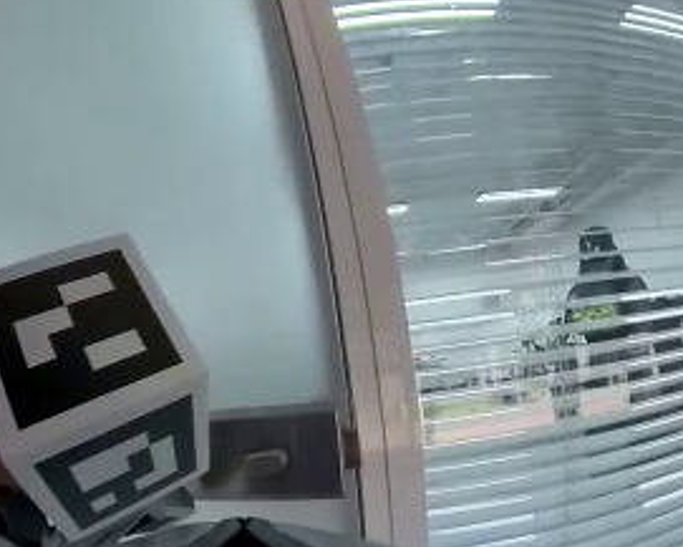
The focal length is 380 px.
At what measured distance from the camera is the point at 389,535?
0.29m

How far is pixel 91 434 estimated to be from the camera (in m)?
0.08

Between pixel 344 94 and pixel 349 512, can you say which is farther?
pixel 344 94

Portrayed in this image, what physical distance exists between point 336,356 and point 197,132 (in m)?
0.28

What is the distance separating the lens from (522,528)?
12.46 inches

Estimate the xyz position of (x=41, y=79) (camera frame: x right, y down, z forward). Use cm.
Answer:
(-38.8, -28.5, 39.6)

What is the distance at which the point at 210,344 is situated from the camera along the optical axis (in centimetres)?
34.8

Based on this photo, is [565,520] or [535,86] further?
[535,86]

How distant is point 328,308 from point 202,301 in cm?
12.4

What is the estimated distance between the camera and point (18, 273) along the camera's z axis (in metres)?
0.10

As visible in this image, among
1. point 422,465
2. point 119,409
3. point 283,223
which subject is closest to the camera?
point 119,409

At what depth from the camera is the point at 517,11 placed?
0.45m

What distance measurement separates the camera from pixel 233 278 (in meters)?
0.36

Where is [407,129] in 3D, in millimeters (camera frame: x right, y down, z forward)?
(69, -146, 391)

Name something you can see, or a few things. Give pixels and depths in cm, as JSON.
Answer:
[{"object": "white post", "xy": [316, 134], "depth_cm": 37.0}]

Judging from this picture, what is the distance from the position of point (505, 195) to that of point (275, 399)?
302mm

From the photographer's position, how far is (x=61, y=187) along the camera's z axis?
364mm

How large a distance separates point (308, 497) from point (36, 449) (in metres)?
0.22
